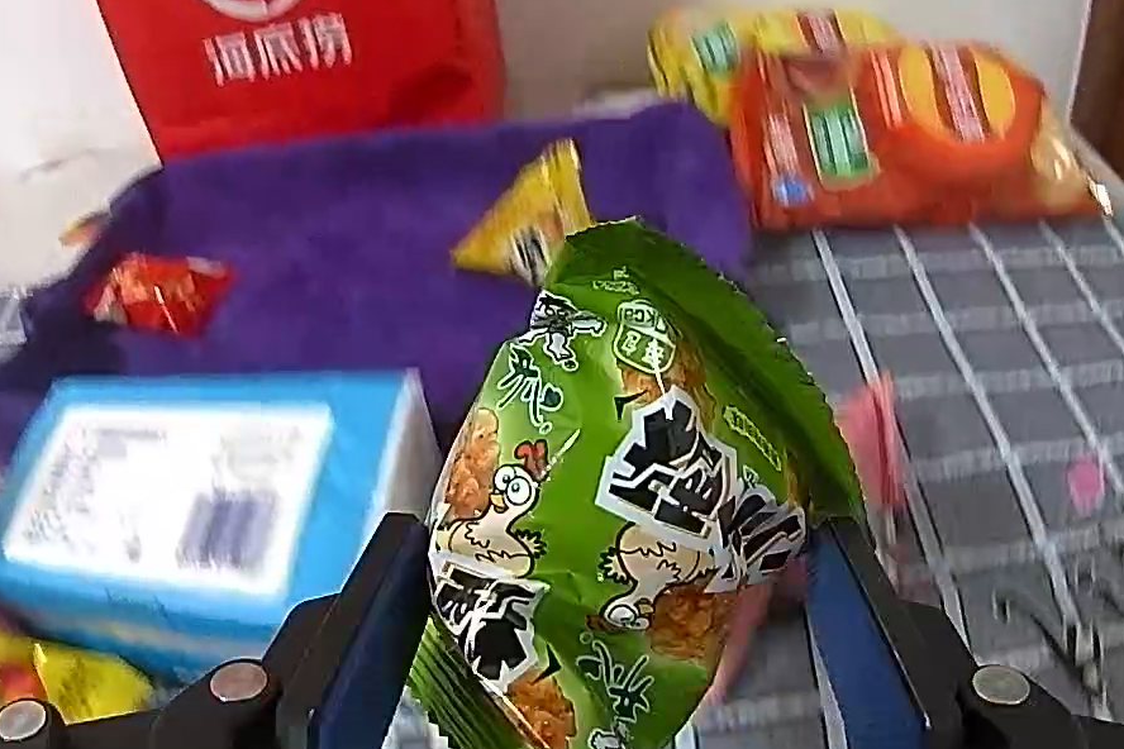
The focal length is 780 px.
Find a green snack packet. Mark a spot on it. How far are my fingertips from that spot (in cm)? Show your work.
Where the fingertips would meet: at (627, 547), depth ≈ 12.9 cm
Green snack packet: at (643, 462), depth ≈ 9.0 cm
Forward = object depth - fingertip depth = 9.0 - 12.9 = -3.9 cm
Right of the fingertips ≈ 0.2 cm
Down from the fingertips ≈ -2.1 cm
Total distance = √(forward² + right² + down²) = √((-3.9)² + 0.2² + (-2.1)²) = 4.4 cm
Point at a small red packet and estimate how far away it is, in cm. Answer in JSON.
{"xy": [158, 296], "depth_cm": 33.6}
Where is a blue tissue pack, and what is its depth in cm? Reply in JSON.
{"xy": [165, 519], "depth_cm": 19.5}
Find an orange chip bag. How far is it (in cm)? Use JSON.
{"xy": [890, 130], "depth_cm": 35.7}
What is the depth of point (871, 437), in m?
0.221
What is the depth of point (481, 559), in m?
0.089
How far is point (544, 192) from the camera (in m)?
0.313
